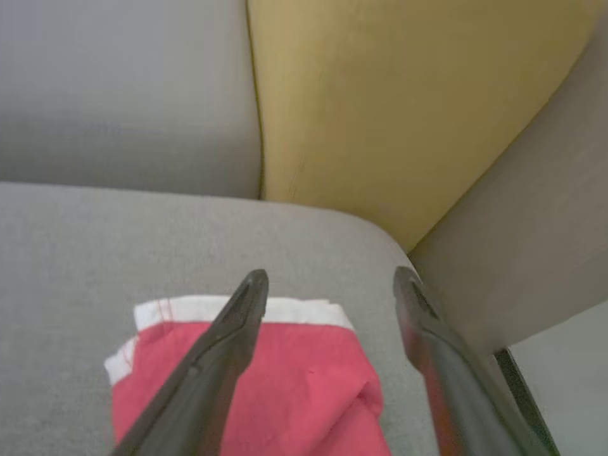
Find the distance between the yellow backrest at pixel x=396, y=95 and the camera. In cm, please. 32.8
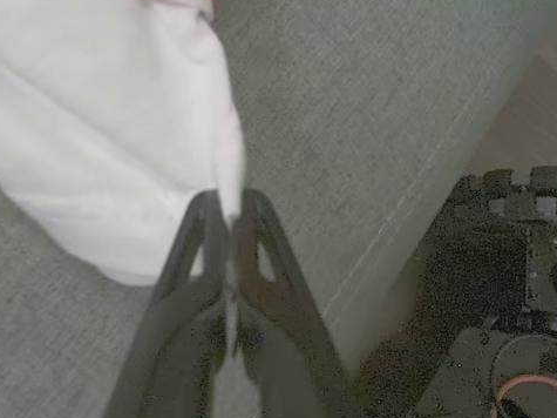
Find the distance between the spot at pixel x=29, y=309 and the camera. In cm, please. 13.6
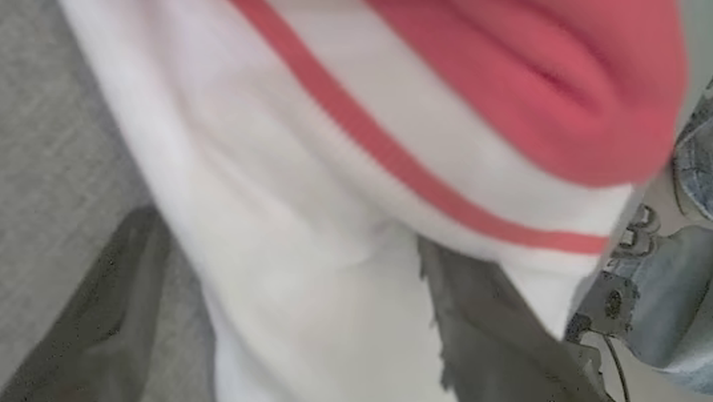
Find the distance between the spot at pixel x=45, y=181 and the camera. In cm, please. 8.2
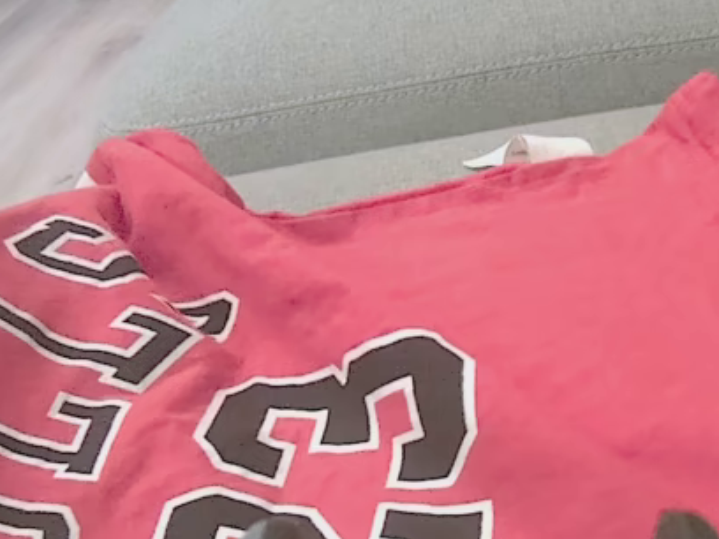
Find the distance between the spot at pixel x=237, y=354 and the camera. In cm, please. 25.9
